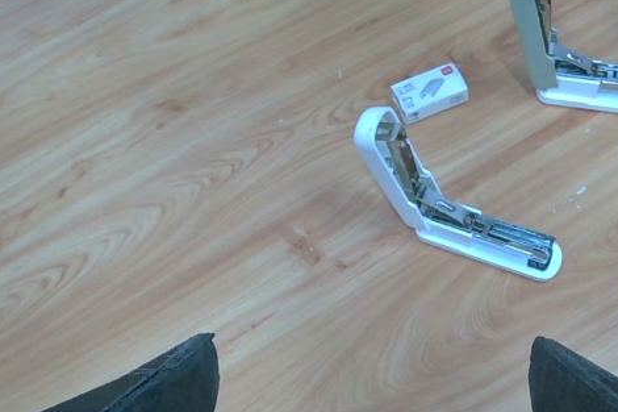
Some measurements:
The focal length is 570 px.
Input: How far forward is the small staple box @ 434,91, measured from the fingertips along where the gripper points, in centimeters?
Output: 31.5
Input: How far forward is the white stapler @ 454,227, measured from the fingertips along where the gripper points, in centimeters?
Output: 19.4
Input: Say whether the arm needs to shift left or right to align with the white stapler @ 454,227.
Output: right
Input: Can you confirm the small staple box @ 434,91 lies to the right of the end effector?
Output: Yes.
